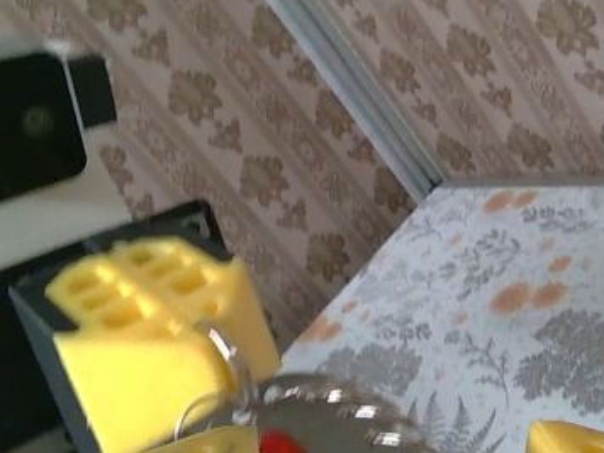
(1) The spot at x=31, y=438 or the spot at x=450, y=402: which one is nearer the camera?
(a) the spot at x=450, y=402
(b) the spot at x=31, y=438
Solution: b
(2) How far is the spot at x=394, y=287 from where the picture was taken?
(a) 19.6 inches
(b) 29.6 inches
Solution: b
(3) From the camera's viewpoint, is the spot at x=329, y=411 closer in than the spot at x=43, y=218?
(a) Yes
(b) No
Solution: a
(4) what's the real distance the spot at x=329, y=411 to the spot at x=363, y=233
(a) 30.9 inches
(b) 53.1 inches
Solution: a
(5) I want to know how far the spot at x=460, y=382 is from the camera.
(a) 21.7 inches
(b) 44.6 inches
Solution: a
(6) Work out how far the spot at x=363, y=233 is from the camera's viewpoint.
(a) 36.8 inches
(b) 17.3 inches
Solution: a
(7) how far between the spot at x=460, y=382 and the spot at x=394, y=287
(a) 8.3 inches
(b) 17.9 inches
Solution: a
